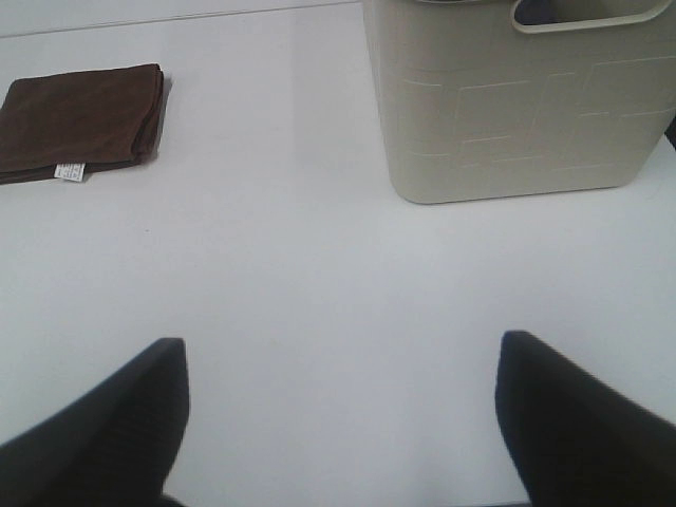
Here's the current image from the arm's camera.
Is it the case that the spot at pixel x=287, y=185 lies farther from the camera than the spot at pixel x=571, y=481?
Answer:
yep
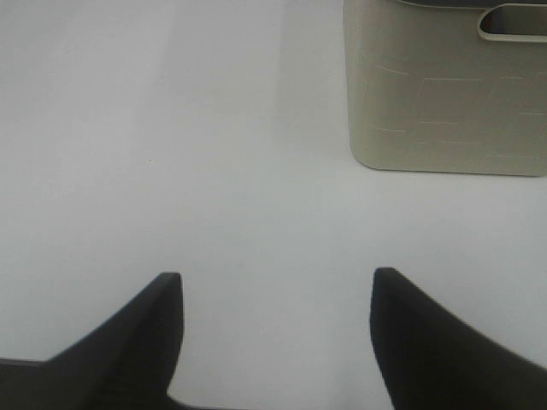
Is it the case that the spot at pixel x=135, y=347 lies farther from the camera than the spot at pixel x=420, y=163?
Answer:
nope
